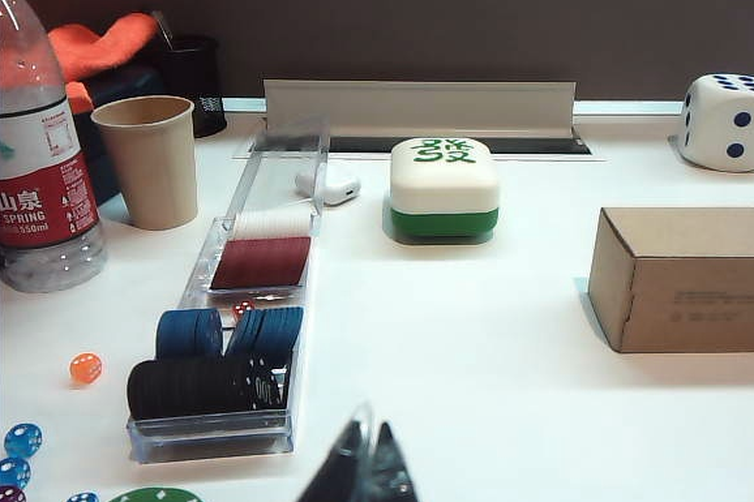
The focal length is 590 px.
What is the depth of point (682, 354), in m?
0.360
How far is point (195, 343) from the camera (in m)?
0.310
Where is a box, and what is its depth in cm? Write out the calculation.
Position in the image: (688, 279)
Edges: (709, 207), (709, 351)
Apparent size = 351 - 207 = 144 px
True size ≈ 9.0 cm
Distance from the camera = focal length · true size / apparent size = 590 · 9.0 / 144 = 36.9 cm
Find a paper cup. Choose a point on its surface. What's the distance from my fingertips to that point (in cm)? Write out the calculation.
Where the fingertips would meet: at (366, 446), depth ≈ 9.5 cm
Paper cup: at (145, 129), depth ≈ 43.9 cm
Forward = object depth - fingertip depth = 43.9 - 9.5 = 34.4 cm
Right of the fingertips ≈ -19.7 cm
Down from the fingertips ≈ -9.6 cm
Total distance = √(forward² + right² + down²) = √(34.4² + (-19.7)² + (-9.6)²) = 40.8 cm
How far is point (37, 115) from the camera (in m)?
0.363
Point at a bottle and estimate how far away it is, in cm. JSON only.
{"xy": [50, 236], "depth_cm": 39.1}
